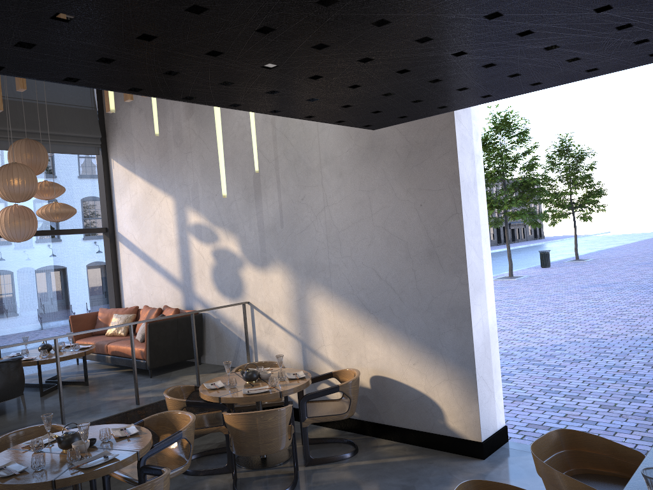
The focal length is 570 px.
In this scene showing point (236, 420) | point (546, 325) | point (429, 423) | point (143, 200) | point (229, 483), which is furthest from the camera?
point (546, 325)

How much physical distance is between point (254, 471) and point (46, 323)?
15.9 feet

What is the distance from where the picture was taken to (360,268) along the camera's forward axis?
585 centimetres

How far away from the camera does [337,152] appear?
5.95 meters

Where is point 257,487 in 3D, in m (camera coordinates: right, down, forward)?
(-0.60, 2.09, 4.89)

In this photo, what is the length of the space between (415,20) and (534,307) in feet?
47.9

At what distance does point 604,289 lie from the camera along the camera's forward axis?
16431 mm

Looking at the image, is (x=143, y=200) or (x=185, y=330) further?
(x=143, y=200)

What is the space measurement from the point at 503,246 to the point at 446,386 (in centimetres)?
5234

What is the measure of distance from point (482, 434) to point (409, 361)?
3.05ft

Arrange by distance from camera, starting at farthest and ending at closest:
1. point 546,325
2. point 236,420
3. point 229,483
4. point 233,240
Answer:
point 546,325, point 233,240, point 229,483, point 236,420

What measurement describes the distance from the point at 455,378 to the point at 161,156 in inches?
206

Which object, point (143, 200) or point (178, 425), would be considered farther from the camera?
point (143, 200)

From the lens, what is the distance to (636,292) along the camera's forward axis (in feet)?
49.9

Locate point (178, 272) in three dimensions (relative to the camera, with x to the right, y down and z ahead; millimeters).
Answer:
(-2100, 393, 8009)

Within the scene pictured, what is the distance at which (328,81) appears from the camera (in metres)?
0.82

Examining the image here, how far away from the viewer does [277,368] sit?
19.8 ft

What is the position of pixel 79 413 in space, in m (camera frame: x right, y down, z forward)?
(-2.50, 1.71, 5.72)

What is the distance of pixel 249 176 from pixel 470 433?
3.83 m

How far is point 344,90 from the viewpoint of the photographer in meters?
0.88

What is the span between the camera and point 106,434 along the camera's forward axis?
4.08m

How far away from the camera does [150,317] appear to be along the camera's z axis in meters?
7.79

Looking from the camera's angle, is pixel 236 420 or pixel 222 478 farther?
pixel 222 478
